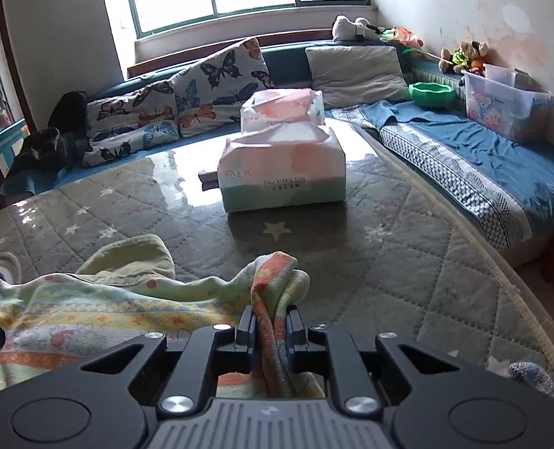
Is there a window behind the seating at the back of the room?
Yes, there is.
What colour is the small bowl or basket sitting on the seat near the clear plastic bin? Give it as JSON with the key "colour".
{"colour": "green"}
Tell me the distance from the viewpoint to the spot located at (101, 316).
approximately 0.166 meters
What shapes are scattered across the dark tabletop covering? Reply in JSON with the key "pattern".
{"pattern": "stars"}
What's the distance to the blue sofa located at (480, 166) from the camera position?
approximately 0.930 meters
